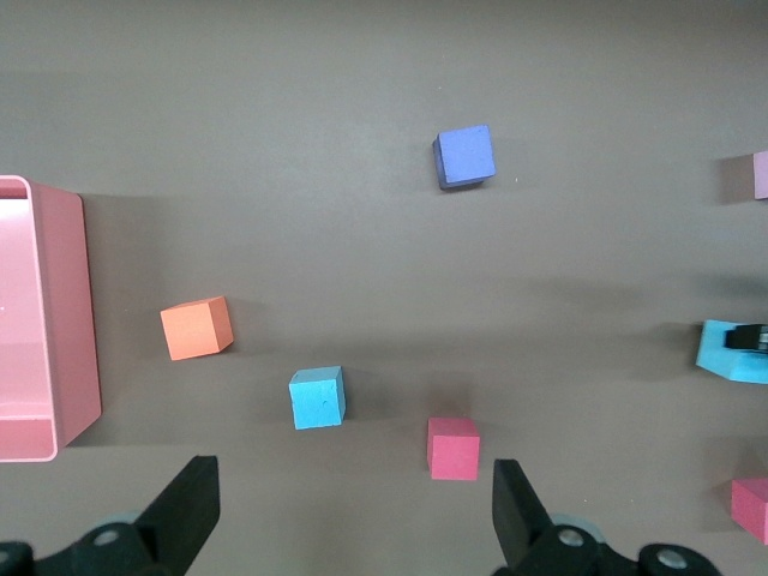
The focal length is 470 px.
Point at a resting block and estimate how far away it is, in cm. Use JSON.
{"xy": [748, 492], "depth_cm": 63.9}
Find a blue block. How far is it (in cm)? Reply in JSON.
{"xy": [316, 389], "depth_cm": 56.7}
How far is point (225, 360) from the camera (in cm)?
62.5
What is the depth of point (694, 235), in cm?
61.4
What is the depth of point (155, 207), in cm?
59.7
